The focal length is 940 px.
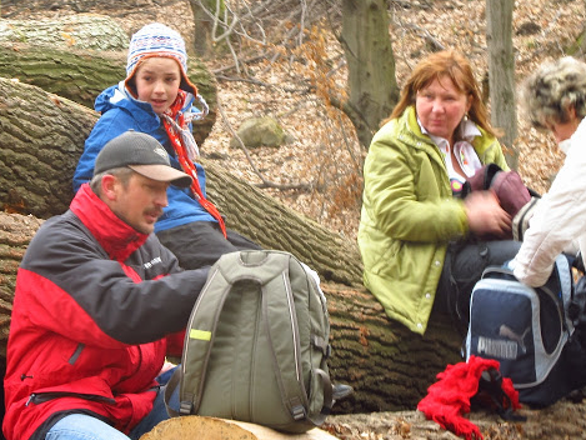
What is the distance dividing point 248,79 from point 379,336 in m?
8.57

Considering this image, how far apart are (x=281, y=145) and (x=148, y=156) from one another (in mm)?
8663

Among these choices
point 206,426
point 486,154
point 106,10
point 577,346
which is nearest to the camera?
point 206,426

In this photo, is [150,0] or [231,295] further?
[150,0]

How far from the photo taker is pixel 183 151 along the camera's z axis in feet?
16.1

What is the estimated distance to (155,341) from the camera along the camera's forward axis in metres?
3.72

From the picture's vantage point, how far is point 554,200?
386 centimetres

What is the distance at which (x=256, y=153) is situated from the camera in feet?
39.7

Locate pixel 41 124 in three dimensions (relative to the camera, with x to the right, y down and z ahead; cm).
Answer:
(-142, -54, 532)

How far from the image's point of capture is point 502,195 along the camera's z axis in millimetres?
4746

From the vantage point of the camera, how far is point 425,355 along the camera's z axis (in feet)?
17.0

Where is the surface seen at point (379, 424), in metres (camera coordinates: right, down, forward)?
(0.35, 0.84, 3.86)

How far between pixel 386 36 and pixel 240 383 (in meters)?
6.06

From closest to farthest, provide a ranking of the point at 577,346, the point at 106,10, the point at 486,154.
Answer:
the point at 577,346
the point at 486,154
the point at 106,10

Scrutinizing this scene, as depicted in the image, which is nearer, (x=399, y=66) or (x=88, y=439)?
(x=88, y=439)

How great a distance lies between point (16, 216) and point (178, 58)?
3.80ft

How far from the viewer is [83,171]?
4942 mm

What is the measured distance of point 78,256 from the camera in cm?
347

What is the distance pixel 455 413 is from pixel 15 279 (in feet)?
6.83

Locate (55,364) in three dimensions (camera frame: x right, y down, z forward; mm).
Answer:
(-898, 546, 3535)

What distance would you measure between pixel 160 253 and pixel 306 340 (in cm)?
106

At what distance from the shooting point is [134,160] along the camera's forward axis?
3598 mm
